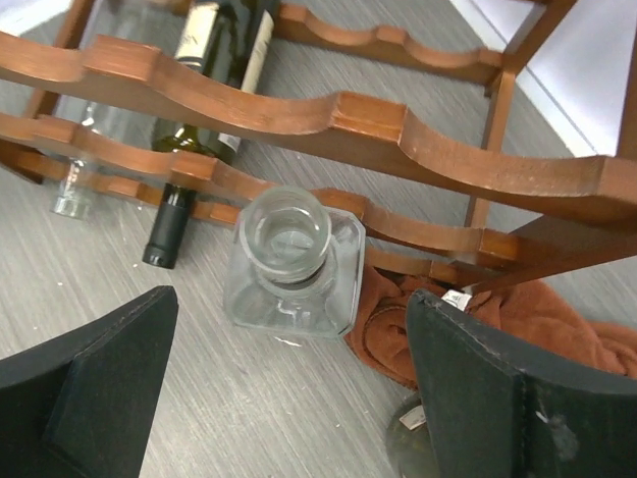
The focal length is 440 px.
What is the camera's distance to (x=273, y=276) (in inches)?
5.70

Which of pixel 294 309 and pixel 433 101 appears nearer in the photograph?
pixel 294 309

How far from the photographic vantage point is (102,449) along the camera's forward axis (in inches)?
3.60

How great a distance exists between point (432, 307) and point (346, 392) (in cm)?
28.8

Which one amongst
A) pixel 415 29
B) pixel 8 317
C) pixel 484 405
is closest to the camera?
pixel 484 405

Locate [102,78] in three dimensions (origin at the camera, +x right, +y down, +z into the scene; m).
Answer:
(-0.084, -0.062, 0.166)

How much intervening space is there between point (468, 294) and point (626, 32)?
0.24m

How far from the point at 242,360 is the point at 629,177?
32.2cm

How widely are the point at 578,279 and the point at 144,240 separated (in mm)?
404

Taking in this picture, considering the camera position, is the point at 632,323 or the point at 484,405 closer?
the point at 484,405

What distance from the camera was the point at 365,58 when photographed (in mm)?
455

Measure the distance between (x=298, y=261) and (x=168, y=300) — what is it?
43mm

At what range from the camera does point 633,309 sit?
0.41 meters

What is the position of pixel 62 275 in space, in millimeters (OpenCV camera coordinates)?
(-243, 35, 405)

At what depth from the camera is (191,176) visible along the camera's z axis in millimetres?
271

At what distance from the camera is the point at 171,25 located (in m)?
0.44

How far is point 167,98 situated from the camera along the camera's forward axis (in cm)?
16.8

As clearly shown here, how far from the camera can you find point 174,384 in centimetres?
38.6

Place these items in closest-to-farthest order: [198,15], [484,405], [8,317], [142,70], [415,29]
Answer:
[484,405] < [142,70] < [198,15] < [8,317] < [415,29]

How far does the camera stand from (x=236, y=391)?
0.39 meters

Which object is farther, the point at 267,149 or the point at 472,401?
the point at 267,149

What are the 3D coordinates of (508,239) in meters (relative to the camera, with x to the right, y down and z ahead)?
(0.110, 0.000, 0.262)

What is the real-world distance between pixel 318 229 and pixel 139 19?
1.312 feet
